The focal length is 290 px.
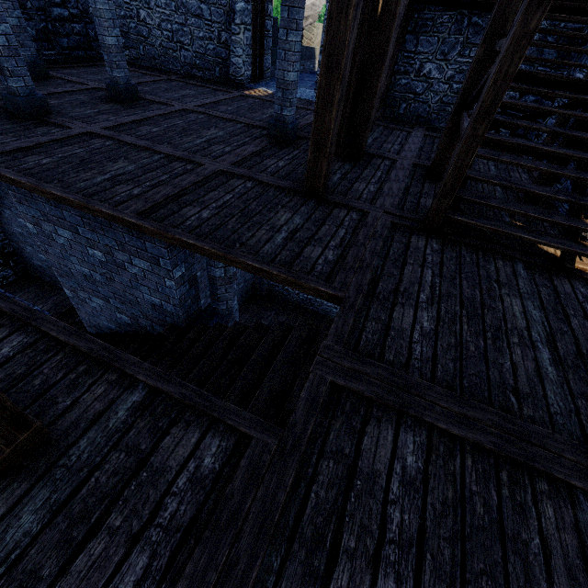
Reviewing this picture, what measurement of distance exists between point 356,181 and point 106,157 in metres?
4.43

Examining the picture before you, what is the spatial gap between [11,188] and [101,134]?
2054 mm

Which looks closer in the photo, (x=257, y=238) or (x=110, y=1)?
(x=257, y=238)

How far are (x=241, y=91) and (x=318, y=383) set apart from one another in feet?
37.1

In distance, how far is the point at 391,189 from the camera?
5297 mm

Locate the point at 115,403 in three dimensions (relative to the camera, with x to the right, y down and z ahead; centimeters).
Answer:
(-124, 76, 204)

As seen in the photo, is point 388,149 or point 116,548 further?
point 388,149

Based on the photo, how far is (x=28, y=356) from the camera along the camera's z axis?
223 cm

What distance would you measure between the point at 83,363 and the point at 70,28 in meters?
14.4

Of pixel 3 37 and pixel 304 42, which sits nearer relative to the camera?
pixel 3 37

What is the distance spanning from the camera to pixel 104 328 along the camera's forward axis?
6359mm

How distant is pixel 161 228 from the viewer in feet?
11.8

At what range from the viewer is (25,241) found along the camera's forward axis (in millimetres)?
10867

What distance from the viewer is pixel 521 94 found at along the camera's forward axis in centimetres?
830

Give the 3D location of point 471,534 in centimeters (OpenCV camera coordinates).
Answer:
(104, 141, 172)

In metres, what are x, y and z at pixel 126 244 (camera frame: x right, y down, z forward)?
(-2.38, -0.70, 4.17)

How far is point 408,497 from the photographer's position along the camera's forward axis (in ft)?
5.98

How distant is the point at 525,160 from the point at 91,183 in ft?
21.1

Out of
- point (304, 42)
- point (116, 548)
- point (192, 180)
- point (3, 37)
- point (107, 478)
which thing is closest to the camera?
point (116, 548)

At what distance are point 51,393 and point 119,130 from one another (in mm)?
6056

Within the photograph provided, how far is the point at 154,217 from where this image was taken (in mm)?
3836

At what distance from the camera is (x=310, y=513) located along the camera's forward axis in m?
1.71

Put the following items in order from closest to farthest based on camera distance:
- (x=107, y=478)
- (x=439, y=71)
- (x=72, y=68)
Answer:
(x=107, y=478) → (x=439, y=71) → (x=72, y=68)
